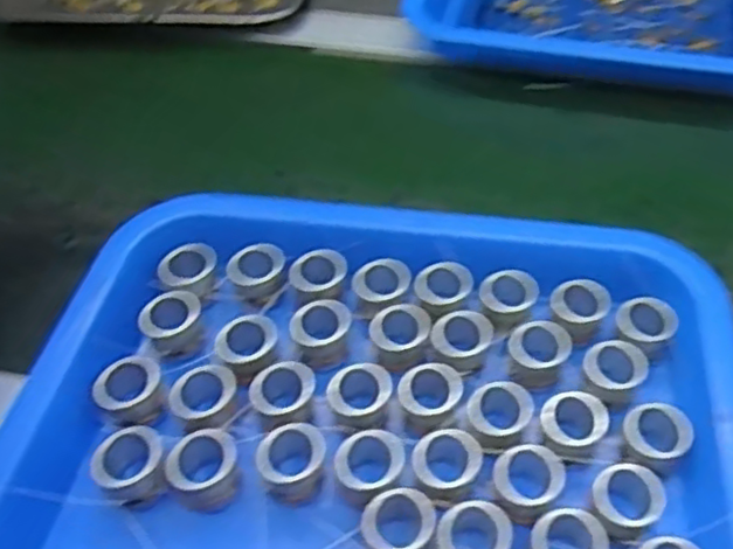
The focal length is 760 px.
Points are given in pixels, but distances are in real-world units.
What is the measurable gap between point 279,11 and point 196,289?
10.25 inches

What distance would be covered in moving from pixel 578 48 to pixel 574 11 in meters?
0.04

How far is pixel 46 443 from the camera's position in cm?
32.9

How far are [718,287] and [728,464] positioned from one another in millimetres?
85

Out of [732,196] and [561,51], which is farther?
[561,51]

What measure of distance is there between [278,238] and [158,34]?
0.22 m

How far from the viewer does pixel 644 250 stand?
0.36 metres

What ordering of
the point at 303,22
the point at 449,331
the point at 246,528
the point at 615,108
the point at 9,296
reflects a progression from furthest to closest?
the point at 303,22
the point at 615,108
the point at 9,296
the point at 449,331
the point at 246,528

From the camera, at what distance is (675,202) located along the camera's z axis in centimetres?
43.8

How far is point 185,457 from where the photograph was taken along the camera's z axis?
0.33 m

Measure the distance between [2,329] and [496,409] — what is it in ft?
0.85

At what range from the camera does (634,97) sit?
0.51m

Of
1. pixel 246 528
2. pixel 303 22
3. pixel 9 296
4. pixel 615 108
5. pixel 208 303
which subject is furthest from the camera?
pixel 303 22

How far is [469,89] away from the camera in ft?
1.69

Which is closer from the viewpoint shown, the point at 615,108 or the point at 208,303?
the point at 208,303

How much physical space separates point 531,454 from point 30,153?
373 millimetres

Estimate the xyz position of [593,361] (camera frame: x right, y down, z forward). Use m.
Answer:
(0.102, 0.038, 0.338)

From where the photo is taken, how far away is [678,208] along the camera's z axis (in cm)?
43.3

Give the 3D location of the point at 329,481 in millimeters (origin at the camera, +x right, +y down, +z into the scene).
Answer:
(-14, 82, 323)

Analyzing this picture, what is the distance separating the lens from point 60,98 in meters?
0.51

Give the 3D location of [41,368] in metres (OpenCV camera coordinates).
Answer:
(-0.133, 0.037, 0.341)

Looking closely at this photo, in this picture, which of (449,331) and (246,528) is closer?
(246,528)

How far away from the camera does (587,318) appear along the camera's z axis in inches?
13.99
